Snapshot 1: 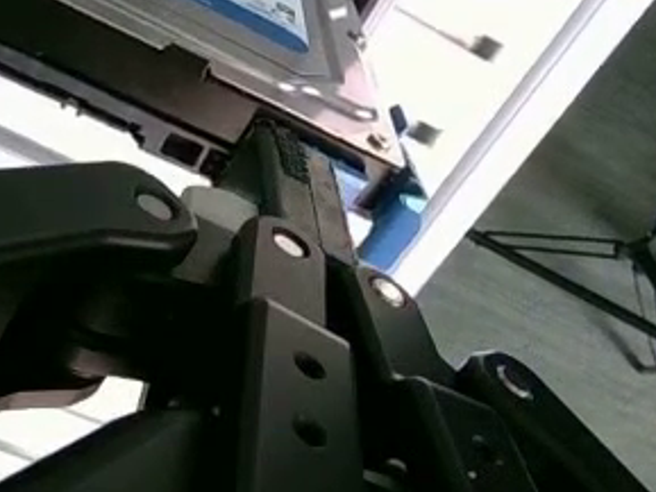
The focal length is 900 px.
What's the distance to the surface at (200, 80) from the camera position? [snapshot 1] ~6.8 inches.
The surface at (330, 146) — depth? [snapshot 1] ~7.2 inches.
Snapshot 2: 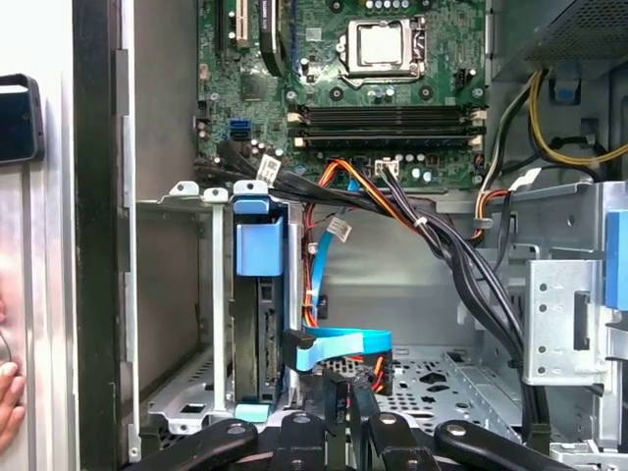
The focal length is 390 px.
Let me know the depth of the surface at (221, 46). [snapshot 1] ~7.1 inches.
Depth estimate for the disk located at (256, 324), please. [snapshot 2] ~8.0 inches.
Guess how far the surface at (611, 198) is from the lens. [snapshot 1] ~54.9 inches.
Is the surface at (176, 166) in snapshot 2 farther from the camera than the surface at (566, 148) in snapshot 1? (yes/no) No.
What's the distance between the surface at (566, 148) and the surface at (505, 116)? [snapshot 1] ~40.0 inches.
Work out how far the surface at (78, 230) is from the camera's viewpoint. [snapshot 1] ~3.9 inches.
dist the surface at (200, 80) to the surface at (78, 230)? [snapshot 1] ~3.2 inches.
